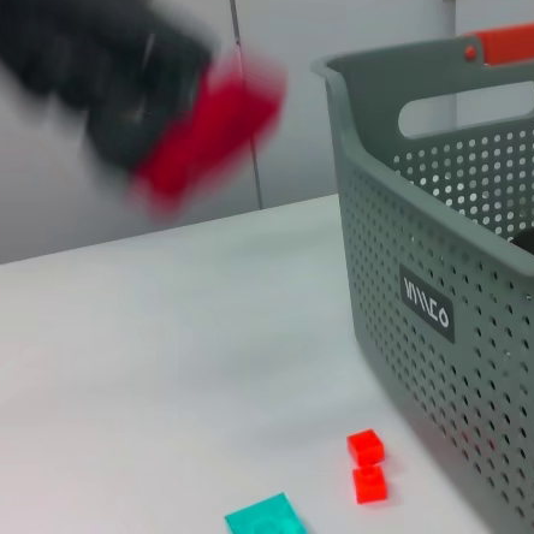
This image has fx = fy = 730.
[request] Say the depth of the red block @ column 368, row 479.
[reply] Roughly 0.374 metres from the viewpoint.
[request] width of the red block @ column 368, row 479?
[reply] Best guess: 0.016 metres.
